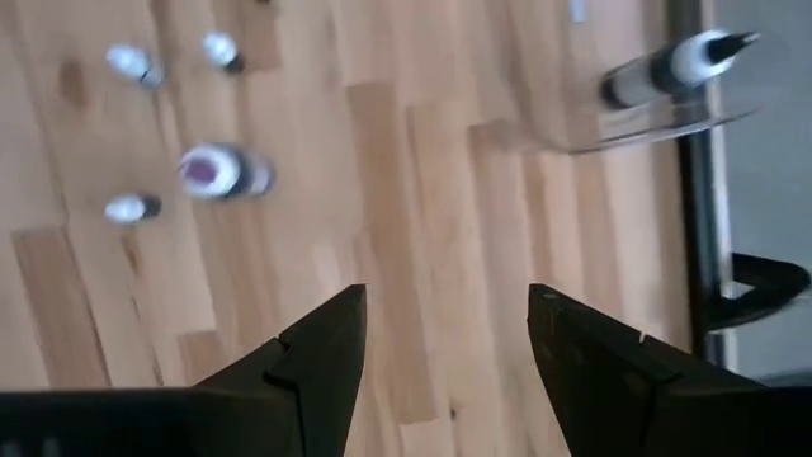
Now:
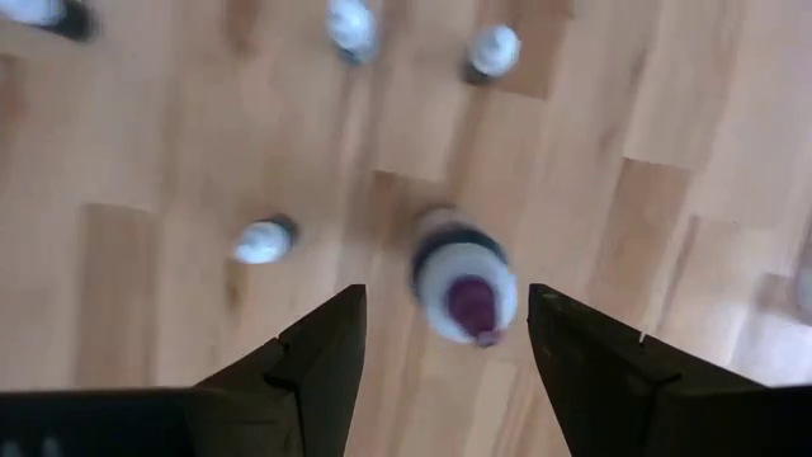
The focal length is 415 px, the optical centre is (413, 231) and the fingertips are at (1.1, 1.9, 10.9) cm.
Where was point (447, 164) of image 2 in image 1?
[237, 128]
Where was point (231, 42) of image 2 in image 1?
[71, 100]
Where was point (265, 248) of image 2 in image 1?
[135, 209]
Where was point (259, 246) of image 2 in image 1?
[131, 209]
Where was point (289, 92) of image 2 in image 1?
[120, 116]
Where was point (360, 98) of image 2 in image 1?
[167, 105]
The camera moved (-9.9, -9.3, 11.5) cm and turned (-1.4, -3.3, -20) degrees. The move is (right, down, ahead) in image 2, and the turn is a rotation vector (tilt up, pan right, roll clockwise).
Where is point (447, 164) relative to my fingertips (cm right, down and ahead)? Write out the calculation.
In image 1: (237, 128)
Lens distortion: small
Corrected for the turn = (237, 128) rotated by (1.4, 3.3, 20) degrees = (309, 70)
Shift in x = 309 - 447 = -138 px
Pixels from centre = 309 - 413 = -104 px
Depth = (focal length · move right - pixels from centre · move ahead) / shift = (415 · (-9.9) - (-104) · 11.5) / (-138) = (-4108.5 - (-1196)) / (-138) = -2912.5 / (-138) = 21.1 cm
Right of the camera = (x - centre x) · depth / focal length = (447 - 413) · 21.1 / 415 = 1.7 cm
Down from the camera = (y - centre y) · depth / focal length = (164 - 231) · 21.1 / 415 = -3.4 cm
Offset = (right, down, depth) - fingertips = (1.7, -3.4, 21.1) - (1.1, 1.9, 10.9) = (0.6, -5.3, 10.2) cm
Between the fingers? no
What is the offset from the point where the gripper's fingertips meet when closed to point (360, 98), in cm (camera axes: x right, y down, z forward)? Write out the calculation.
In image 1: (167, 105)
Lens distortion: small
Corrected for the turn = (167, 105) rotated by (1.4, 3.3, 20) degrees = (253, 26)
Shift in x = 253 - 360 = -107 px
Pixels from centre = 253 - 413 = -160 px
Depth = (focal length · move right - pixels from centre · move ahead) / shift = (415 · (-9.9) - (-160) · 11.5) / (-107) = (-4108.5 - (-1840)) / (-107) = -2268.5 / (-107) = 21.2 cm
Right of the camera = (x - centre x) · depth / focal length = (360 - 413) · 21.2 / 415 = -2.7 cm
Down from the camera = (y - centre y) · depth / focal length = (98 - 231) · 21.2 / 415 = -6.8 cm
Offset = (right, down, depth) - fingertips = (-2.7, -6.8, 21.2) - (1.1, 1.9, 10.9) = (-3.8, -8.7, 10.3) cm
Between the fingers? no
